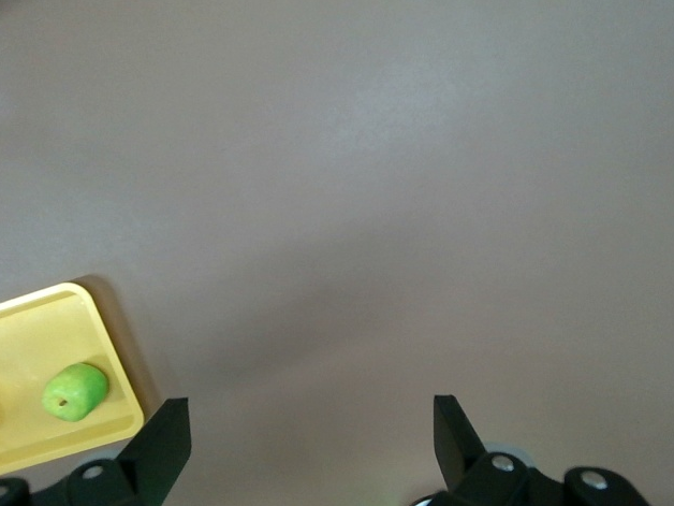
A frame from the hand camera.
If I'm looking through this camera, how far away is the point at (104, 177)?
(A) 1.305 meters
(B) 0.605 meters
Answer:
B
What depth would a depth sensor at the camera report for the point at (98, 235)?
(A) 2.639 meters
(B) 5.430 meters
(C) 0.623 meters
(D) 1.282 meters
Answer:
C
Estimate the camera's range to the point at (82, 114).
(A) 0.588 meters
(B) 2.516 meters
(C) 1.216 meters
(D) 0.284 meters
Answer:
A
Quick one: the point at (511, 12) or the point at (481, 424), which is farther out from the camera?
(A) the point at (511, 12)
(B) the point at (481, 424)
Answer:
B
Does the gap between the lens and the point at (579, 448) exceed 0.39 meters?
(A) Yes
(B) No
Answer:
A
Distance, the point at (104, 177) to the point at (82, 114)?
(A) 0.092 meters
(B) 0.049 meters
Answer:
A
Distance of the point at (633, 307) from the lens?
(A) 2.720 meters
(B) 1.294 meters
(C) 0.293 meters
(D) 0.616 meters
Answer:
D
